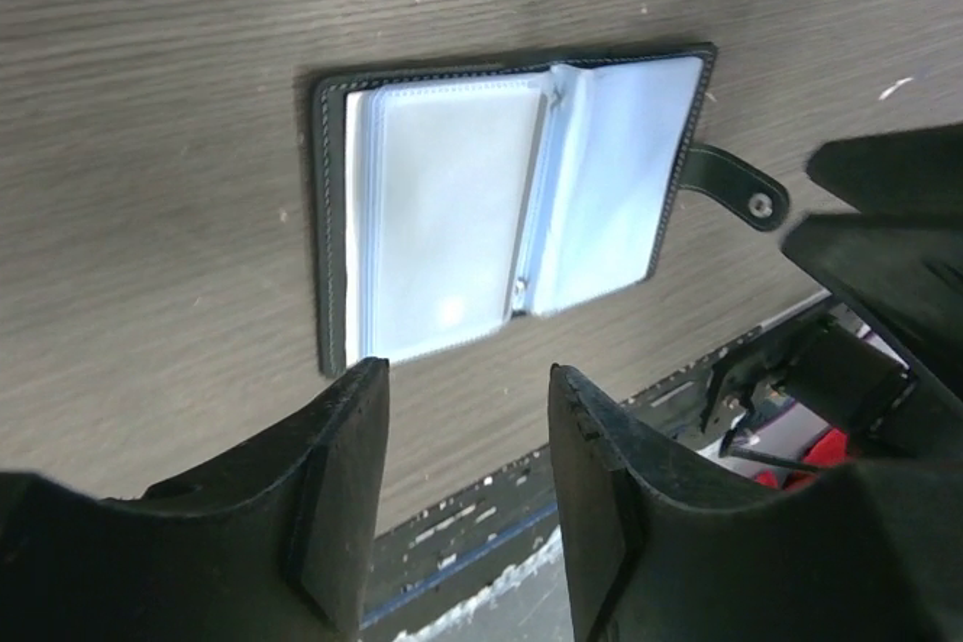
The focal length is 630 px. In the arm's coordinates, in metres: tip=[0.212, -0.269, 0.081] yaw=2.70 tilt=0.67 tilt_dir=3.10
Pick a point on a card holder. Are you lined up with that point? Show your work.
Card holder: at (504, 170)
Spot straight below the gripper: (351, 263)
Error right in the image ≈ 0.050 m
Error up in the image ≈ 0.020 m
Image right, in the arm's axes = (cos(yaw), sin(yaw)) = (cos(2.70), sin(2.70)) = (-0.904, 0.427)
Image up, in the arm's axes = (-sin(yaw), cos(yaw)) = (-0.427, -0.904)
Move = error right · image right + error up · image up = 0.050 · (-0.904, 0.427) + 0.020 · (-0.427, -0.904) = (-0.054, 0.003) m
New position = tip + move = (0.212, -0.269) + (-0.054, 0.003) = (0.158, -0.266) m
Length of the move = √((-0.054)² + 0.003²) = 0.054 m
Lined up (within 0.02 m)? 0.054 ≥ 0.02, so no
